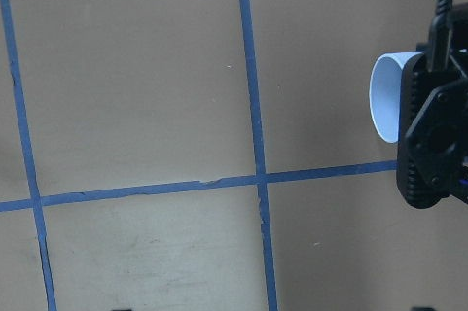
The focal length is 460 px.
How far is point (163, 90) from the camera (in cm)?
45.9
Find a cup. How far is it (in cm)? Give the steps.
Location: (386, 77)
Opposite edges: (377, 132), (399, 52)
Span in the image = √((399 - 377)² + (132 - 52)²) = 83 px
True span ≈ 7.7 cm
Depth = focal length · true span / span in the image = 460 · 7.7 / 83 = 42.7 cm
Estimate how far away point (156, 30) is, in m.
0.451
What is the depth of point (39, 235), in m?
0.484
